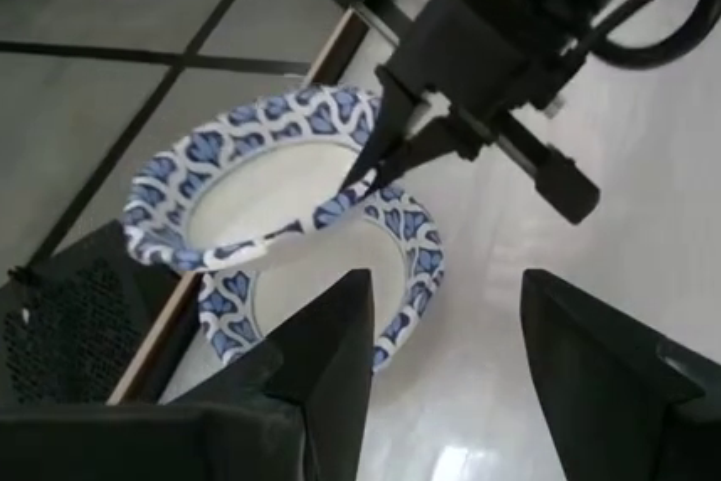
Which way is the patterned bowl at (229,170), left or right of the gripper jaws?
Looks like left.

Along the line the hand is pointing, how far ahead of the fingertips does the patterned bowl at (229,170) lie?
I'd say 27.1 cm.

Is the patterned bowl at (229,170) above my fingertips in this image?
Yes.

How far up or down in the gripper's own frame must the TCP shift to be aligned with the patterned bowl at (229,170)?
Go 5.5 cm down.

